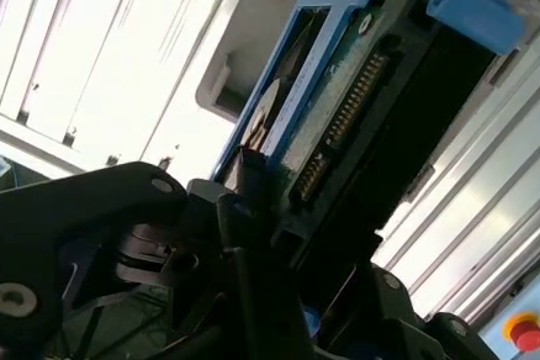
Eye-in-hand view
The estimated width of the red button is 0.031m.
